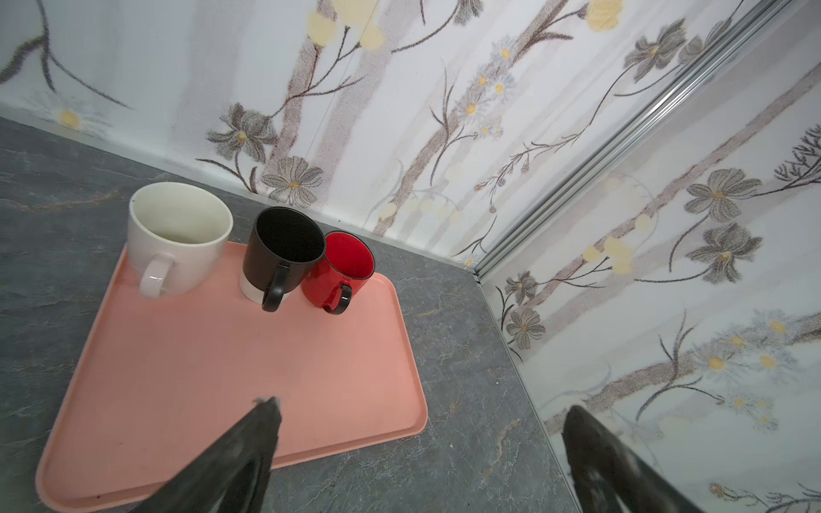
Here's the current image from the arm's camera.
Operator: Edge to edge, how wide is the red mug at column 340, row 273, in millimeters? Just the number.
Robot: 68
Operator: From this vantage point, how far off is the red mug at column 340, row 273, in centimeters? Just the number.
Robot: 38.9
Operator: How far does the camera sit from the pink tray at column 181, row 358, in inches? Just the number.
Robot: 11.7
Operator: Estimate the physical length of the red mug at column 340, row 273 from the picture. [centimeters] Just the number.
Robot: 11.4
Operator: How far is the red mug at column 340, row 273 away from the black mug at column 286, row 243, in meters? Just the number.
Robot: 0.087
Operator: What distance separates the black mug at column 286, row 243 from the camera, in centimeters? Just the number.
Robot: 39.7
